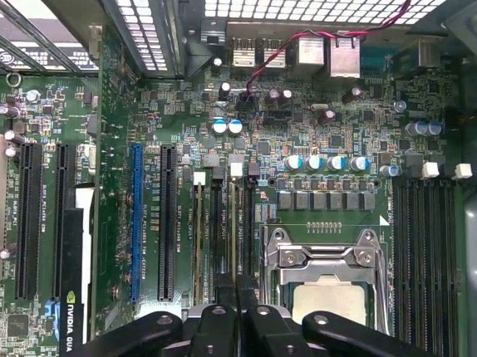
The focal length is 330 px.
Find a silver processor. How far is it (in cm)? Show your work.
Position in the image: (327, 299)
Edges: (293, 298), (365, 300)
Span in the image = sqrt((365 - 293)^2 + (300 - 298)^2) = 72 px
Real span ≈ 4.4 cm
Distance from the camera = focal length * real span / span in the image = 330 * 4.4 / 72 = 20.2 cm
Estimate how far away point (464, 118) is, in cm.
20.2
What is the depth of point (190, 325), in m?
0.099
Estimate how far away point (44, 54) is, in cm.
17.4
